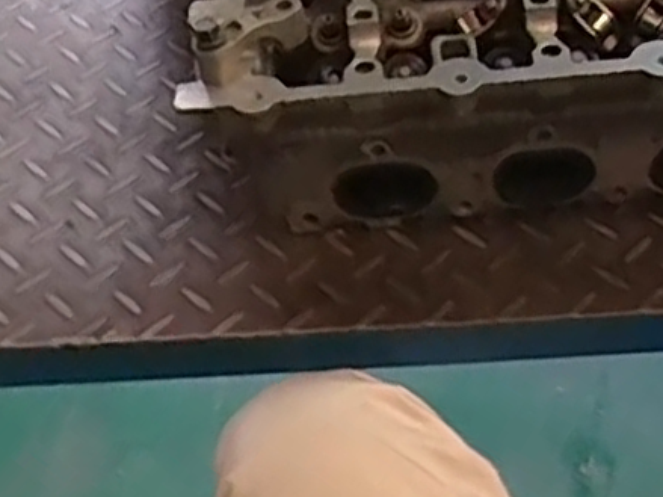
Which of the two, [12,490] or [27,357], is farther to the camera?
[12,490]

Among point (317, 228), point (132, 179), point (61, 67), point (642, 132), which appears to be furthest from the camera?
point (61, 67)

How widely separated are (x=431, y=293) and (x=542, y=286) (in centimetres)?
6.5

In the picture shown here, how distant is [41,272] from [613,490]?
0.821 metres

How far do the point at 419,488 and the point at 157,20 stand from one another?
450 millimetres

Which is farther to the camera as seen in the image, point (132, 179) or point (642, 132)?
point (132, 179)

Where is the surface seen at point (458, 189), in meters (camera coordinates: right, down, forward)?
(0.075, -0.035, 0.565)

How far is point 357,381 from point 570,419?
2.453ft

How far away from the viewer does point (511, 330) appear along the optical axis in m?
0.534

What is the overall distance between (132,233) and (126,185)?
4.4 cm

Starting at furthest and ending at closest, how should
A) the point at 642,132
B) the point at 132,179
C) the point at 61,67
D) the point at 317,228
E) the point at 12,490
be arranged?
the point at 12,490, the point at 61,67, the point at 132,179, the point at 317,228, the point at 642,132

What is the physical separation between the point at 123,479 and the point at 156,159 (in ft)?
2.499

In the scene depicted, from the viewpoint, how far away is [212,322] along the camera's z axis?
56.2 cm

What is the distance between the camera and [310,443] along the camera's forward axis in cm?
45.7

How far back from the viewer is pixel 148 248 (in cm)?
60.5

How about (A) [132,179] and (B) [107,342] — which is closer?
(B) [107,342]

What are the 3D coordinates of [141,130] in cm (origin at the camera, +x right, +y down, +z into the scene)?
(-12.7, -8.0, 67.4)

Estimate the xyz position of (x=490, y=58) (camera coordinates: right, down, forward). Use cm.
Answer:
(8.9, -10.6, 53.1)

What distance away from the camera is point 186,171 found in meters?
0.645

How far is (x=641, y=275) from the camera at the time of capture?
21.40 inches

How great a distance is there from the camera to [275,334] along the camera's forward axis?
0.552 m

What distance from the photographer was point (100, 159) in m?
0.664

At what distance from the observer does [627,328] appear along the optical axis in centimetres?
53.4
